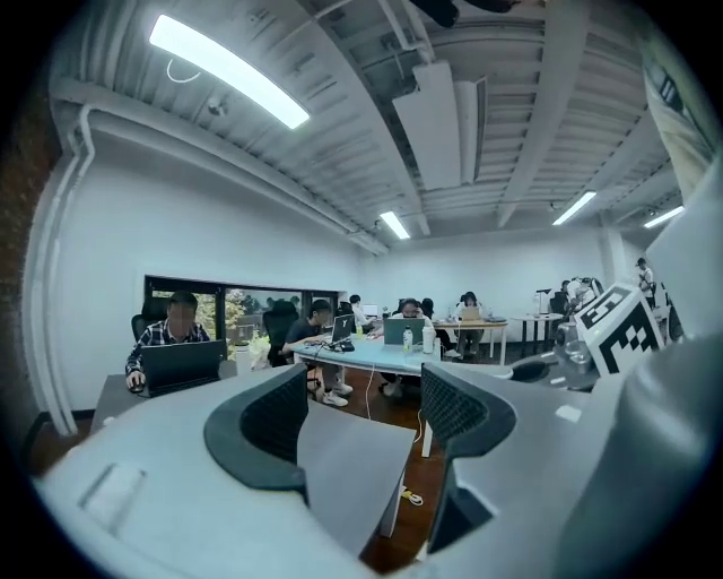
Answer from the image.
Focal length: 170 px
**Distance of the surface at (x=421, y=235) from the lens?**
392 cm.

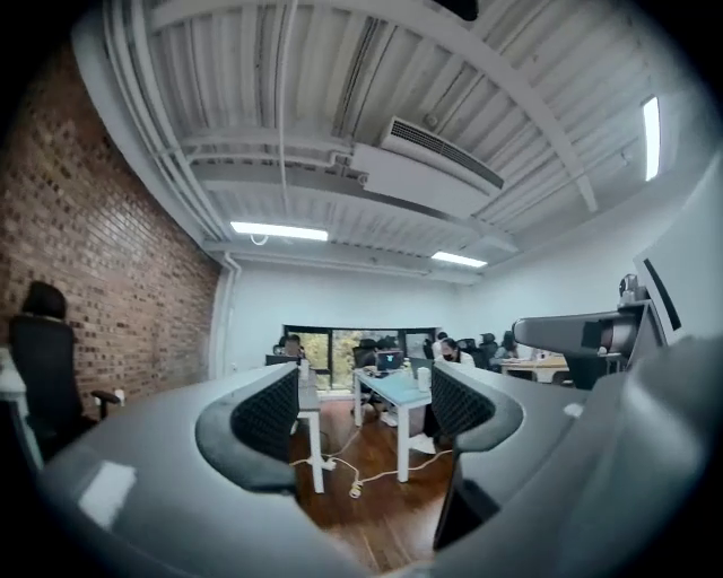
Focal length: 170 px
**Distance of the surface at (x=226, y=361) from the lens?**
222 cm.

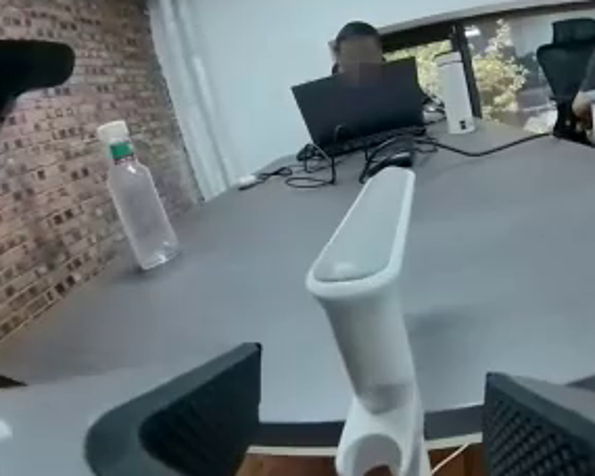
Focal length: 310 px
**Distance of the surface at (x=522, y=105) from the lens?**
180 cm.

